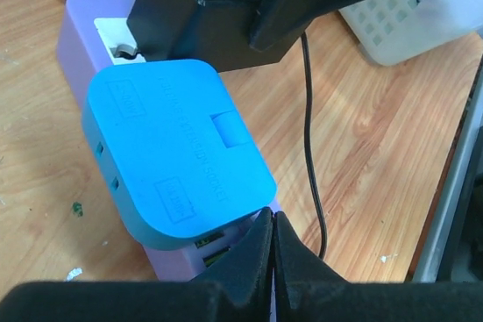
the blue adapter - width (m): 0.052
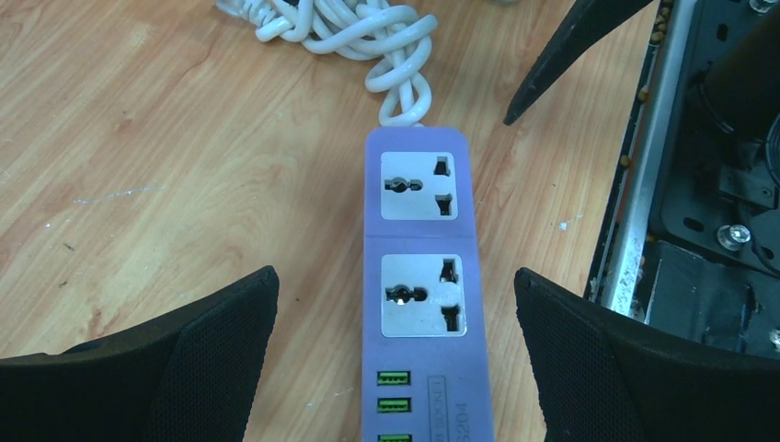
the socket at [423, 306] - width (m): 0.032
